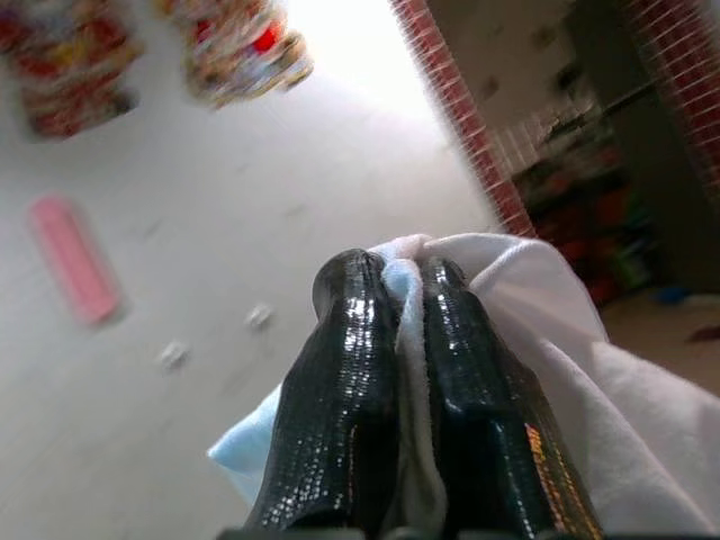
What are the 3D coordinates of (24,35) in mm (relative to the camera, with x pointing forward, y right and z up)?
(885, -659, 453)

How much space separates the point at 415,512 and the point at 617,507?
3.9 centimetres

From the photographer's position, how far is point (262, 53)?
105.4 cm

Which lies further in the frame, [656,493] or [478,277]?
[478,277]

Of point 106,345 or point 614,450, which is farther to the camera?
point 106,345

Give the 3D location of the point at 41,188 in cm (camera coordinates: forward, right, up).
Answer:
(85.9, -61.0, 14.8)

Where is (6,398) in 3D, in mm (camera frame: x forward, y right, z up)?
(792, -622, -234)

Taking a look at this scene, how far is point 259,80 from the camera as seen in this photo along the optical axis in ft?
3.413

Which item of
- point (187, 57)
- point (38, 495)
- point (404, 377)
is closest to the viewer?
point (404, 377)

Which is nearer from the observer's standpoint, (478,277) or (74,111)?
(478,277)

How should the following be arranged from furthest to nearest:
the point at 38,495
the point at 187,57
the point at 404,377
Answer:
the point at 187,57 → the point at 38,495 → the point at 404,377

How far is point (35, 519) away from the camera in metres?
0.778

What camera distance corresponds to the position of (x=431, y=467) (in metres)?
0.062

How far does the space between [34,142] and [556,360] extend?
105.8 cm

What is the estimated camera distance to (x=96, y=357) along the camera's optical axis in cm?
84.2

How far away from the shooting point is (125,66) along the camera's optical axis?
944 mm

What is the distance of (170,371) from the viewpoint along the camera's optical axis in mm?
872

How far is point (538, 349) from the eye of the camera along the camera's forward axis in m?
0.093

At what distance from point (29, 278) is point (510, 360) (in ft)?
3.268

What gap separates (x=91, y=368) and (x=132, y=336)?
87 millimetres

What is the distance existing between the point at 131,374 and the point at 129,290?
0.159 meters

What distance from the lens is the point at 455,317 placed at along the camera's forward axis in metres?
0.069

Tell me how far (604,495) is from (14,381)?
3.251 ft
